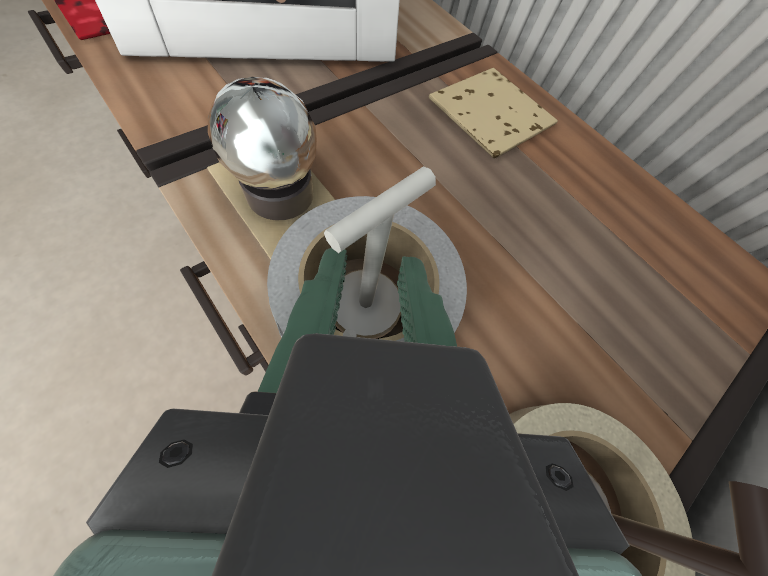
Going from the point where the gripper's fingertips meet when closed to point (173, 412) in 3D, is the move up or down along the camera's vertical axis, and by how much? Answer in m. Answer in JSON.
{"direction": "down", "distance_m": 0.035}

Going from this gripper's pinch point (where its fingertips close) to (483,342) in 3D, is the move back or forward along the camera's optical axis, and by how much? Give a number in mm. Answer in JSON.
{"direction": "forward", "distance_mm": 57}

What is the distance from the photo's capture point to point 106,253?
0.73 m

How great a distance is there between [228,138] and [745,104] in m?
0.48

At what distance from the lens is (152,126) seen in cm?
26.9

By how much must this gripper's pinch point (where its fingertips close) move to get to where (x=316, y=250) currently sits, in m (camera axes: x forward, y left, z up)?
(0.025, 0.036, 0.012)

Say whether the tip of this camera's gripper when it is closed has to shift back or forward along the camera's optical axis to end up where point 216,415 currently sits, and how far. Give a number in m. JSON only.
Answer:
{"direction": "back", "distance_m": 0.109}

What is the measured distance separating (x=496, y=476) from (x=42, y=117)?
1351 mm

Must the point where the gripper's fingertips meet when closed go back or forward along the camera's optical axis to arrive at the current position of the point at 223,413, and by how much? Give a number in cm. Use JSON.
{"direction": "back", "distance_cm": 10.8}

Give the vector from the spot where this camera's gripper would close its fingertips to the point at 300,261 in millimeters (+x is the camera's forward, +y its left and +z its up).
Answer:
(12, 42, 4)

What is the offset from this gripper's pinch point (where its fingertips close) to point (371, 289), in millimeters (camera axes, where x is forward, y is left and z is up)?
(21, 2, -12)

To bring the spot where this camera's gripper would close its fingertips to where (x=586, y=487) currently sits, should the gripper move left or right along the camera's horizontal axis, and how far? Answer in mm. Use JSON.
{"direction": "right", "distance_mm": 42}

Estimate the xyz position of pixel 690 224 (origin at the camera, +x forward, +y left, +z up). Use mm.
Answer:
(299, -292, 60)

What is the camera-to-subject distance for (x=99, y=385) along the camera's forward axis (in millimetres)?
615

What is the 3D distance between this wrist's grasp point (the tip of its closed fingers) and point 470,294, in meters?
0.10

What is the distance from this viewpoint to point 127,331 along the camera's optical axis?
0.66 meters

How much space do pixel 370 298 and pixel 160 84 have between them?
29.2cm

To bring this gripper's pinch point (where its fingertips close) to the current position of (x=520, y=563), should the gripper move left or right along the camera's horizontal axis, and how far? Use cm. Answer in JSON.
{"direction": "right", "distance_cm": 1.8}

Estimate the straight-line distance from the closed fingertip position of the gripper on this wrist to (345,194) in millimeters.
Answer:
120

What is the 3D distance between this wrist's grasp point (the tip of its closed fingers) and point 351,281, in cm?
5.8
